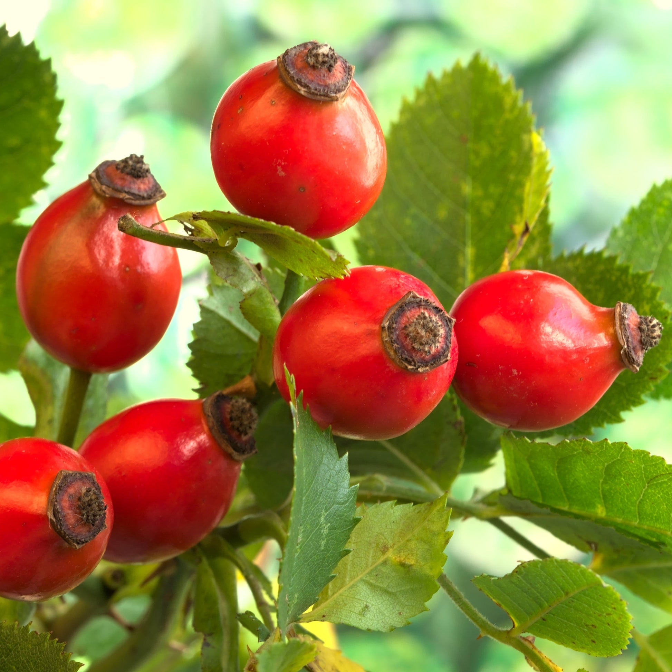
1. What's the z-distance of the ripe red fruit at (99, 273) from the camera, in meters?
0.13
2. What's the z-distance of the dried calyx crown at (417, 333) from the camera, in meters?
0.11
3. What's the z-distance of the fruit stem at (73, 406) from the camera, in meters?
0.14
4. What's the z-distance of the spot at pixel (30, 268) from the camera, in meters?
0.13
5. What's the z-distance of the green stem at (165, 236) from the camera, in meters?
0.11
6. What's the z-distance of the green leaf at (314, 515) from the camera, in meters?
0.11
